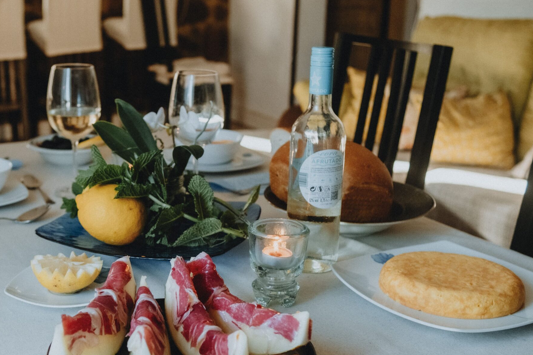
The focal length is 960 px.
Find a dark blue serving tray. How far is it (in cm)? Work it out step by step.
Location: (137, 247)
Edges: (36, 233), (242, 241)
Size in pixels = √((242 − 36)² + (241 − 233)²) = 206 px
Actual size ≈ 29.5 cm
Distance from the camera = focal length × actual size ÷ size in pixels = 960 × 29.5 ÷ 206 = 137.5 cm
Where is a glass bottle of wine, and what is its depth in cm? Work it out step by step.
Location: (317, 167)
Edges: (316, 271), (319, 48)
Size in pixels = √((319 − 316)² + (271 − 48)²) = 223 px
Actual size ≈ 29.6 cm
Distance from the camera = focal length × actual size ÷ size in pixels = 960 × 29.6 ÷ 223 = 127.4 cm
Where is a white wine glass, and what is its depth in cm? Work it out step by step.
Location: (72, 104)
Edges: (67, 193), (72, 64)
Size in pixels = √((72 − 67)² + (193 − 64)²) = 129 px
Actual size ≈ 22.2 cm
Distance from the camera = focal length × actual size ÷ size in pixels = 960 × 22.2 ÷ 129 = 165.2 cm
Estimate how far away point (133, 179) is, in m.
1.339
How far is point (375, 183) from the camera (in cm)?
143.8
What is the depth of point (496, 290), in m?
1.179
